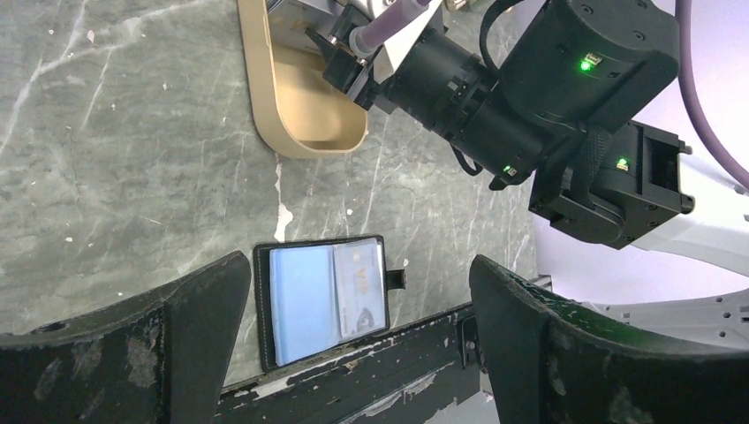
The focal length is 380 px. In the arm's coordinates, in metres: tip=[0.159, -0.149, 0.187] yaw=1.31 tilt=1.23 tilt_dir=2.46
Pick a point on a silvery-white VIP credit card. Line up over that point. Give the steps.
Silvery-white VIP credit card: at (357, 256)
Going straight down, the gripper lands at: (173, 262)
Gap right in the picture ≈ 0.171 m
Gap up in the picture ≈ 0.010 m
Picture right, in the arm's axes = (cos(yaw), sin(yaw)) = (cos(1.31), sin(1.31)) = (0.258, 0.966)
Picture up, in the arm's axes = (-sin(yaw), cos(yaw)) = (-0.966, 0.258)
Move = gap right × picture right + gap up × picture up = 0.171 × (0.258, 0.966) + 0.010 × (-0.966, 0.258) = (0.034, 0.168) m
Target = tip + move = (0.159, -0.149) + (0.034, 0.168) = (0.193, 0.019) m
Distance to move = √(0.034² + 0.168²) = 0.171 m
Already lined up (within 0.02 m)? 0.171 ≥ 0.02, so no
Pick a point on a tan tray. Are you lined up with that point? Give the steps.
Tan tray: at (310, 123)
Going straight down, the gripper lands at: (173, 262)
Gap right in the picture ≈ 0.110 m
Gap up in the picture ≈ 0.134 m
Picture right, in the arm's axes = (cos(yaw), sin(yaw)) = (cos(1.31), sin(1.31)) = (0.258, 0.966)
Picture up, in the arm's axes = (-sin(yaw), cos(yaw)) = (-0.966, 0.258)
Move = gap right × picture right + gap up × picture up = 0.110 × (0.258, 0.966) + 0.134 × (-0.966, 0.258) = (-0.101, 0.141) m
Target = tip + move = (0.159, -0.149) + (-0.101, 0.141) = (0.058, -0.008) m
Distance to move = √((-0.101)² + 0.141²) = 0.173 m
Lined up (within 0.02 m)? 0.173 ≥ 0.02, so no
